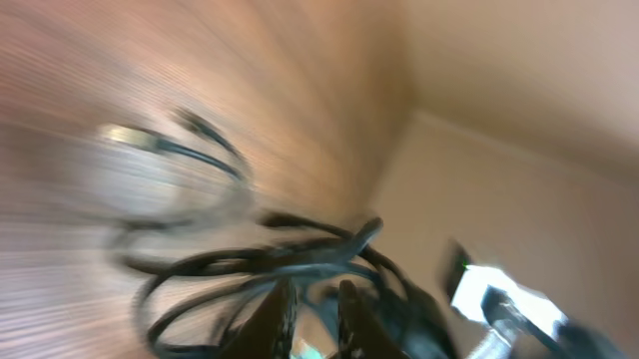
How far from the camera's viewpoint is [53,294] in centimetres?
22.6

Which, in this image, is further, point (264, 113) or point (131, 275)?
point (264, 113)

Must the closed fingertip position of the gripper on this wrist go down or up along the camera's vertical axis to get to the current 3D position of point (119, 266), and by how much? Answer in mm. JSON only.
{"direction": "down", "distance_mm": 37}

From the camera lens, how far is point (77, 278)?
236 millimetres

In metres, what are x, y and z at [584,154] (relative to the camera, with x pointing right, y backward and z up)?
(0.601, -0.729, 0.060)

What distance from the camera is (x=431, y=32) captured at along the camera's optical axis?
0.581 m

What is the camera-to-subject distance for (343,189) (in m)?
0.629

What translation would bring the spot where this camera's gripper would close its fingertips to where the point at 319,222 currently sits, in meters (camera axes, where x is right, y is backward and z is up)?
(0.000, -0.498, -0.044)

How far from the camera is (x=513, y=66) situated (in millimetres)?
564

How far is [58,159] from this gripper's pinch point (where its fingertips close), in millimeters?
191

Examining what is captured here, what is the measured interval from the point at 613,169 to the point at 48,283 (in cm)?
100.3

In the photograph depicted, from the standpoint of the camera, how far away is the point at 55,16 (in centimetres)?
16.6

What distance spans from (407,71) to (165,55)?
530mm

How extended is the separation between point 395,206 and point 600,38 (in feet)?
2.040

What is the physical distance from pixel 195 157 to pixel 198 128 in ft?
0.087

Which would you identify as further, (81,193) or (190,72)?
(190,72)

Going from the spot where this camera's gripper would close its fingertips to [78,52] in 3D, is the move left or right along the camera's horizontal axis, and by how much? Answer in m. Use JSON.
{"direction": "left", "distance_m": 0.135}

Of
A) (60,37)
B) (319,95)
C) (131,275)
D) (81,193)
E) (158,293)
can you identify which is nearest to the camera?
(60,37)

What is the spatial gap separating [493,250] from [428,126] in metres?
0.403

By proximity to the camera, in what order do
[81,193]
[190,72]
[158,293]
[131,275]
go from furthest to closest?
[158,293] > [131,275] > [190,72] > [81,193]

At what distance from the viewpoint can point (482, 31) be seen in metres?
0.518

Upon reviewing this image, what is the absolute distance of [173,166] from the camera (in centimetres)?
26.7

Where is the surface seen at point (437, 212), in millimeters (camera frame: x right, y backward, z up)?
(335, -922, -92)

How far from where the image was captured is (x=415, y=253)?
2.999 ft

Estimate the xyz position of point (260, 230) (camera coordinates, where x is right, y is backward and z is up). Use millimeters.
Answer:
(-79, -426, -66)

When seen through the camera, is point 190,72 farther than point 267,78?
No

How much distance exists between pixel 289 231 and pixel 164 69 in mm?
322
